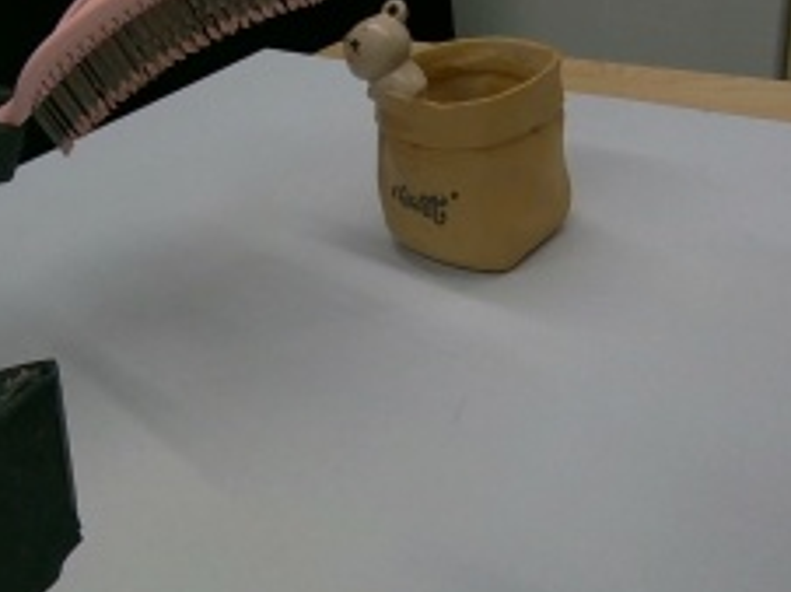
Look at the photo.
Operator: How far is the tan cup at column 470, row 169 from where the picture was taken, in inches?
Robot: It's about 11.7 inches away.
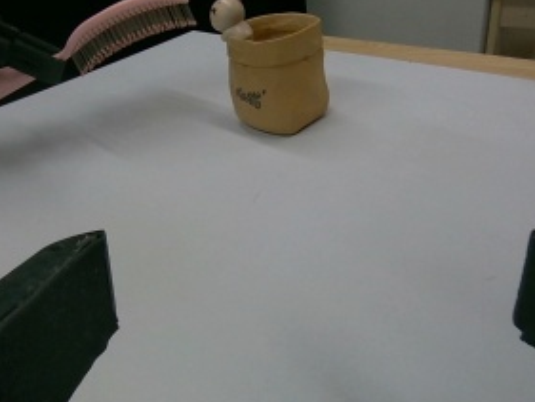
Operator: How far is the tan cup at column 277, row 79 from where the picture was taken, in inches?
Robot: It's about 12.2 inches away.
